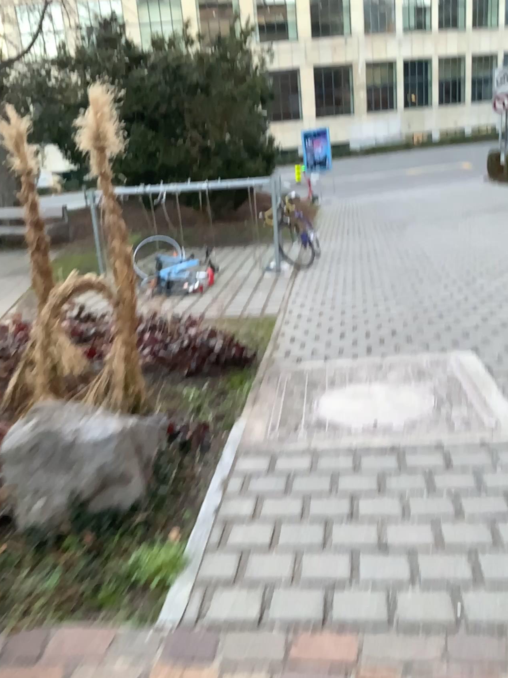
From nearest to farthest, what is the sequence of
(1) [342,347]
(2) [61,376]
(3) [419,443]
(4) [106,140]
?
(3) [419,443]
(4) [106,140]
(2) [61,376]
(1) [342,347]

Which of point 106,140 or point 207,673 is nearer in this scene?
point 207,673

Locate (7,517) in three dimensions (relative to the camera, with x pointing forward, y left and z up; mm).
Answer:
(2653, 1033, -748)

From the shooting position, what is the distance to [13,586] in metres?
2.25

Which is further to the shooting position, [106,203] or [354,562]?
[106,203]

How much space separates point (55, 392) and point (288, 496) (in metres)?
1.81

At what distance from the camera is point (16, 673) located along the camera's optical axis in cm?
191

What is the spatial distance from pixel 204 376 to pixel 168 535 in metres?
1.79

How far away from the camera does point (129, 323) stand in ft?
11.5

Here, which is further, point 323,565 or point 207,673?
point 323,565

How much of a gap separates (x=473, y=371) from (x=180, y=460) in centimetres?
202

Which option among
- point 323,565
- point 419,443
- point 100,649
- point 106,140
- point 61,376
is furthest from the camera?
point 61,376

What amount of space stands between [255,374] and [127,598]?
7.50 ft

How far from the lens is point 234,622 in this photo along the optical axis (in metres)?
2.06

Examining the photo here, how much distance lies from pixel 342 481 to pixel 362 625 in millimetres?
869

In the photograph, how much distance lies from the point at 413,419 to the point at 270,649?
1755mm

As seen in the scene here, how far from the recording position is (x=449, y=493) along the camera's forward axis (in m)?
2.61

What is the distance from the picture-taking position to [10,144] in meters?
3.75

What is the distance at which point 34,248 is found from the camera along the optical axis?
3765 mm

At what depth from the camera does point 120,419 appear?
8.63ft

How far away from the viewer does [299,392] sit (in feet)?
13.0

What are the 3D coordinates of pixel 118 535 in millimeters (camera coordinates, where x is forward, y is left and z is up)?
(2482, 531, -768)

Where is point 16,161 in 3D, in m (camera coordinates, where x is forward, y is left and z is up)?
(3.76, 1.40, 1.04)
